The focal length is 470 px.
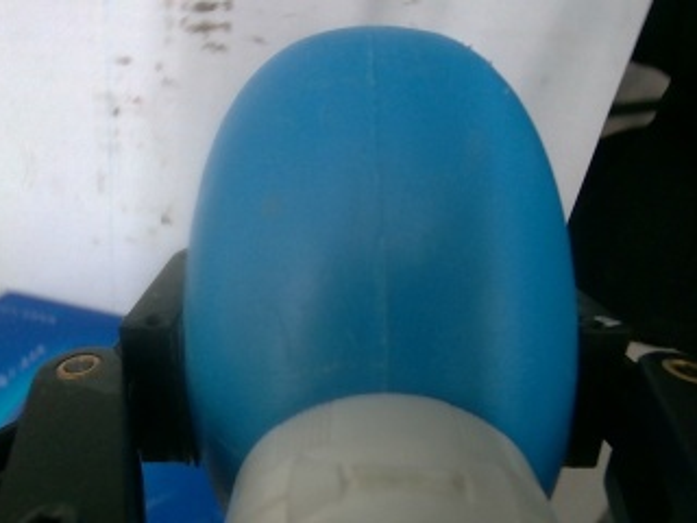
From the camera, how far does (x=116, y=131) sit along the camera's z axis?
29.3cm

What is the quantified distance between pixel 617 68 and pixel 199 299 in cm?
28.6

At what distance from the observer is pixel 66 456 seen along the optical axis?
5.2 cm

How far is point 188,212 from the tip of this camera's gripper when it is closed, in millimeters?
229

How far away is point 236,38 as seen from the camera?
0.271 meters

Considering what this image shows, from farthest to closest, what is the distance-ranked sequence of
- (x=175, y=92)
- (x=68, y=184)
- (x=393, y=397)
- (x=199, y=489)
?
(x=68, y=184) > (x=175, y=92) > (x=199, y=489) > (x=393, y=397)

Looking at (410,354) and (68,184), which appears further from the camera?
(68,184)

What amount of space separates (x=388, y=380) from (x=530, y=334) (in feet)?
0.072

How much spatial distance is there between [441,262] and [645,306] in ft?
1.474

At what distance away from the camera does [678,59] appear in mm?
427

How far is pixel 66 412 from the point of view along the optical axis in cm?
5.9

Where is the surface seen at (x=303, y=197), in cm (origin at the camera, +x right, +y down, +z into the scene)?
(-0.7, -1.0, 7.0)

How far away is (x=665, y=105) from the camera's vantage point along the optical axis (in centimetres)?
44.8

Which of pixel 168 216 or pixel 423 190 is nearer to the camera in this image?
pixel 423 190

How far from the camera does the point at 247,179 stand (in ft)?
0.236

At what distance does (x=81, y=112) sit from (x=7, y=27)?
0.065 m

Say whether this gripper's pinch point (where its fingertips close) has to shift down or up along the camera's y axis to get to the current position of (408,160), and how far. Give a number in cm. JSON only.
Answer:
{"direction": "up", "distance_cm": 2.2}

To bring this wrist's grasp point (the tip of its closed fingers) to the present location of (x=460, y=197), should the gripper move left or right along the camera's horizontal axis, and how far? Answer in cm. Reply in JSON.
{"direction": "right", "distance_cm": 1.7}

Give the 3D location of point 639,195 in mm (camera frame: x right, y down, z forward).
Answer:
(247, -57, 426)

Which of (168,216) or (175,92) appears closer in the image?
(175,92)

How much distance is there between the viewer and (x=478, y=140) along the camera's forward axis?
0.075m

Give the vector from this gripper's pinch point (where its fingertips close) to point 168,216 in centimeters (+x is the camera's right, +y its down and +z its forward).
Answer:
(-12.3, -3.7, 20.0)

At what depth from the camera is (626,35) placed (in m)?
0.267

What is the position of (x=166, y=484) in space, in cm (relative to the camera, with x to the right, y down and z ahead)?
(-8.9, 10.9, 22.1)

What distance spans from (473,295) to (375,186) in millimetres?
21

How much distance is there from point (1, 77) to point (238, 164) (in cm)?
31.2

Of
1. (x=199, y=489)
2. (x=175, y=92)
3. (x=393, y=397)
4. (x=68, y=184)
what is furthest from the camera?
(x=68, y=184)
